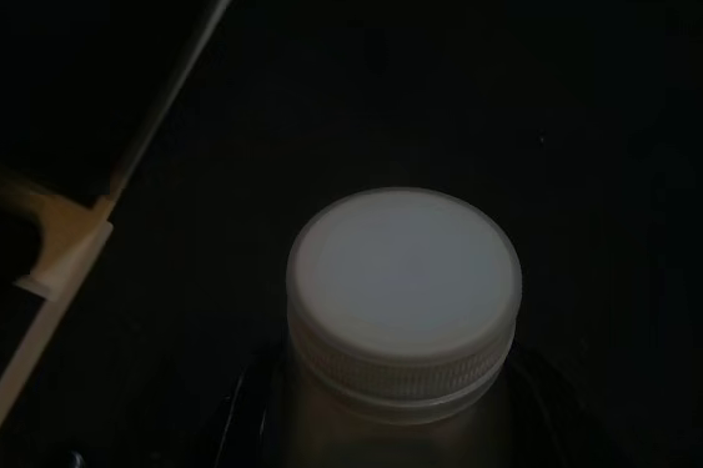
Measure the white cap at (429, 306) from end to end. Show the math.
Real size ~ 3.3 cm
Opposite edges: (287, 306), (518, 306)
Size in the image = 518 - 287 = 231 px
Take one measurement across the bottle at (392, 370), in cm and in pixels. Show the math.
Real size ~ 3.0 cm
Opposite edges: (291, 370), (498, 372)
Size in the image = sqrt((498 - 291)**2 + (372 - 370)**2) = 207 px
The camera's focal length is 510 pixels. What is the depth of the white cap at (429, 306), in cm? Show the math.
Depth = focal length * real size / size in the image = 510 * 3.3 / 231 = 7.3 cm
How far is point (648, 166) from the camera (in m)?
0.400
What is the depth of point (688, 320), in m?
0.379
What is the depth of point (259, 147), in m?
0.402
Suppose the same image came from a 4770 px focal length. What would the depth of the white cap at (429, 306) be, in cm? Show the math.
Depth = focal length * real size / size in the image = 4770 * 3.3 / 231 = 68.1 cm
